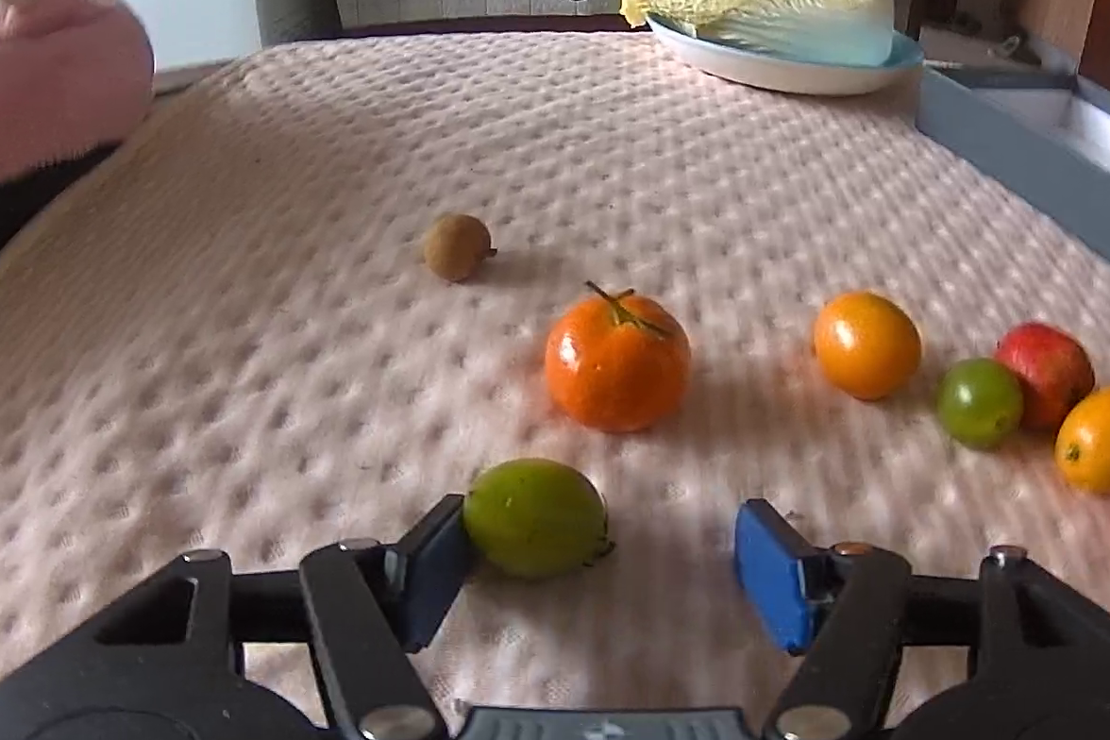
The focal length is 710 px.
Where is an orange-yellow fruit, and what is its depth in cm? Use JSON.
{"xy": [868, 348], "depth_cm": 19.7}
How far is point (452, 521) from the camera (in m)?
0.141
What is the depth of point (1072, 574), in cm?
15.4
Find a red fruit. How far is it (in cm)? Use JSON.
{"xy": [1051, 365], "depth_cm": 18.3}
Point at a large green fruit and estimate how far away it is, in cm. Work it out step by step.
Position in the image: (532, 514)
Edge pixels: (468, 534), (601, 501)
Apparent size = sqrt((601 - 468)^2 + (534 - 501)^2) = 137 px
Actual size: about 3.0 cm
Depth = focal length * actual size / apparent size = 710 * 3.0 / 137 = 15.5 cm
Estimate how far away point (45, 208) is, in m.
0.287
